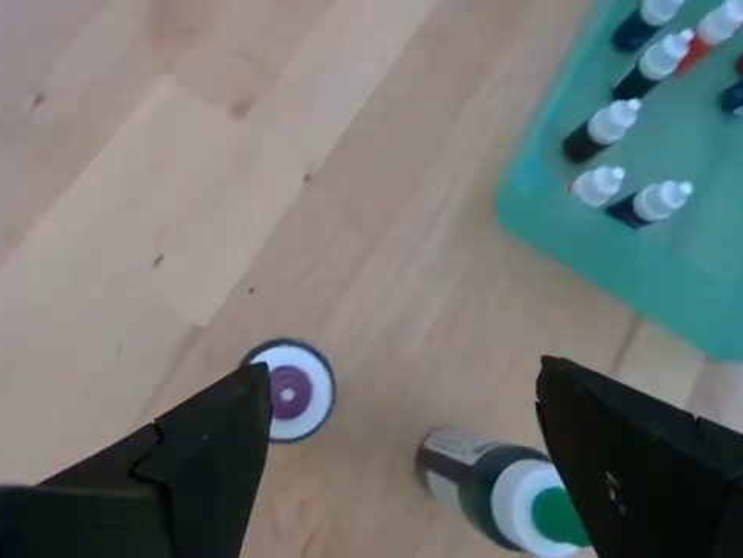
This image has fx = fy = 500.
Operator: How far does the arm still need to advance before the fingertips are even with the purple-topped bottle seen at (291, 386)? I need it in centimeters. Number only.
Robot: 3.0
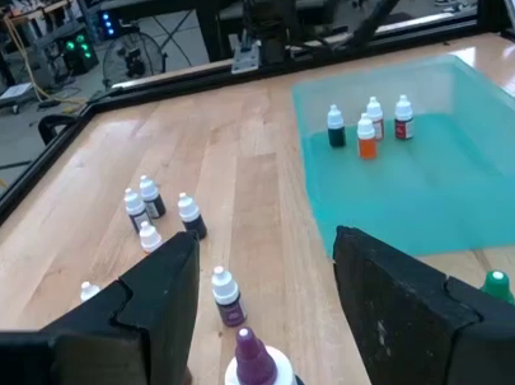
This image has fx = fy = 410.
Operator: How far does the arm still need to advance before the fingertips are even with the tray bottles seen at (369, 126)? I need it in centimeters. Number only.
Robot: 31.5
